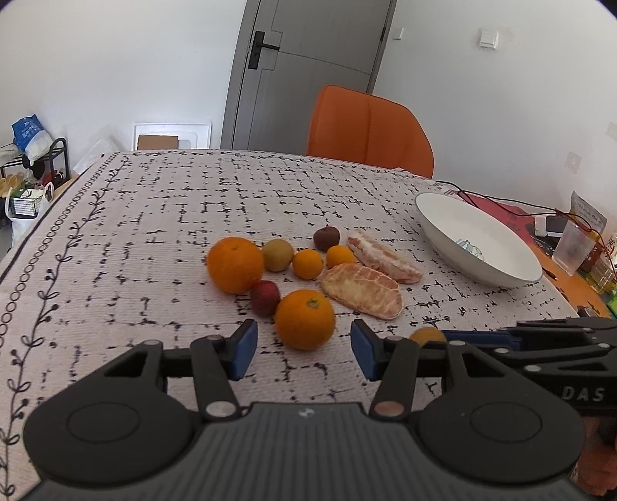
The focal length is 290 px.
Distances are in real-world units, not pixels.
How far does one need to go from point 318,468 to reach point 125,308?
0.17 metres

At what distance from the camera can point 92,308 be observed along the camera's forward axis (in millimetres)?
154

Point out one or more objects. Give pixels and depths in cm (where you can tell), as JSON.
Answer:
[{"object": "grey door", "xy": [305, 66], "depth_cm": 140.2}, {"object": "orange chair", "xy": [368, 127], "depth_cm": 82.6}, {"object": "clear cup", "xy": [573, 249]}]

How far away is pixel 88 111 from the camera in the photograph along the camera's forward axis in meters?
1.13

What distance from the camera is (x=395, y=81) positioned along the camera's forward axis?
1.38 metres

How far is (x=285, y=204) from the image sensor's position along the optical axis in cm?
32.5

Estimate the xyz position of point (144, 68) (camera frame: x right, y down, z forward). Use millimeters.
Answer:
(-884, -1030, 1124)

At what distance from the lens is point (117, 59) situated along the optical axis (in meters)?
1.02

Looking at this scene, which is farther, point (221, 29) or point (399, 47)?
point (399, 47)

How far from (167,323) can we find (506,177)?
44.58 inches

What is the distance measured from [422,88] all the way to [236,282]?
149.2 centimetres

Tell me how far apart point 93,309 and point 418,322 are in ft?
0.81

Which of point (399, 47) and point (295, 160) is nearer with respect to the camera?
point (295, 160)

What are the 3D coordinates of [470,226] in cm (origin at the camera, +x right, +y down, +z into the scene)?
(25.6, -4.8, 39.3)

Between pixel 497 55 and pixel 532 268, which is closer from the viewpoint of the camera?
pixel 532 268

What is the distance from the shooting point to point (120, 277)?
0.597 feet

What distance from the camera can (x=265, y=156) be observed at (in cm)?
47.6

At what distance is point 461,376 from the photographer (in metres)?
0.07
